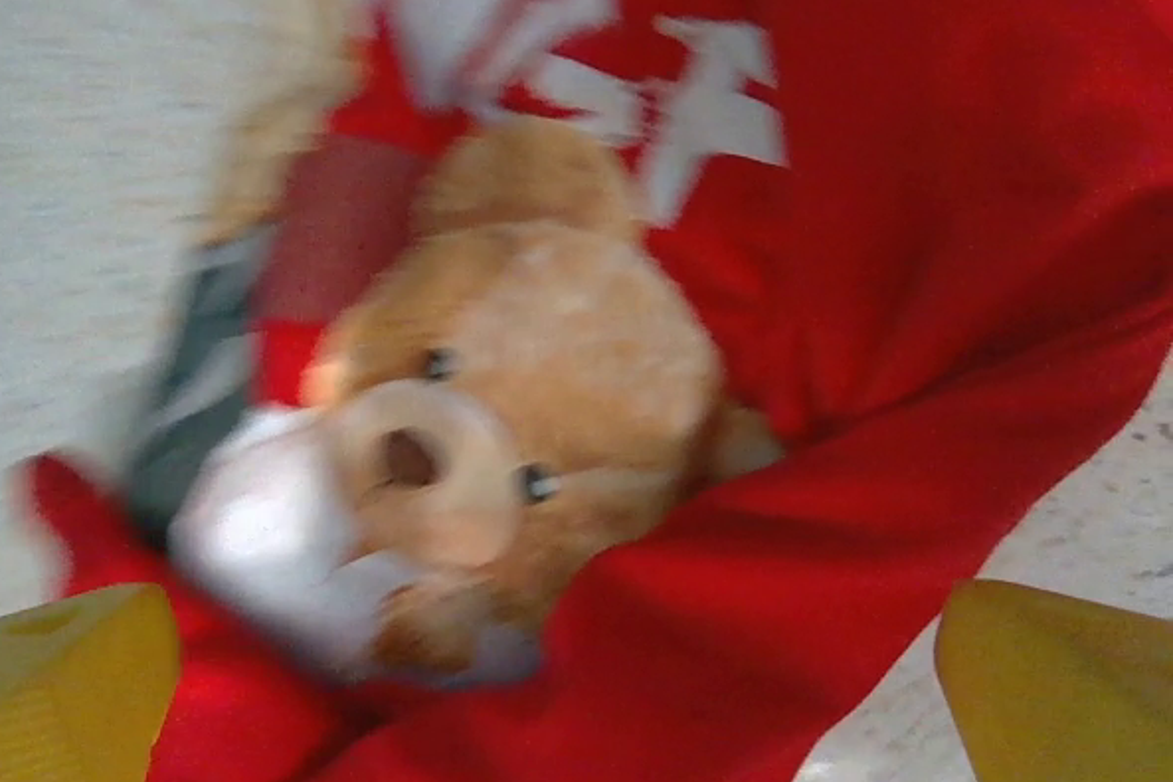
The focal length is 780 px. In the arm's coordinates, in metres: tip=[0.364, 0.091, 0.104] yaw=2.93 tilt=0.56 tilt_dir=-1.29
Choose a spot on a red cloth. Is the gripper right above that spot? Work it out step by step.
Red cloth: pixel (938, 293)
Going straight down, the gripper lands at: (641, 521)
Gap right in the image ≈ 0.051 m
Gap up in the image ≈ 0.043 m
Image right, in the arm's axes = (cos(yaw), sin(yaw)) = (cos(2.93), sin(2.93)) = (-0.978, 0.210)
Image up, in the arm's axes = (-sin(yaw), cos(yaw)) = (-0.210, -0.978)
Move = gap right × image right + gap up × image up = 0.051 × (-0.978, 0.210) + 0.043 × (-0.210, -0.978) = (-0.059, -0.031) m
Goal = tip + move = (0.364, 0.091) + (-0.059, -0.031) = (0.305, 0.060) m
Distance to move = √((-0.059)² + (-0.031)²) = 0.067 m
Lined up (within 0.02 m)? 0.067 ≥ 0.02, so no
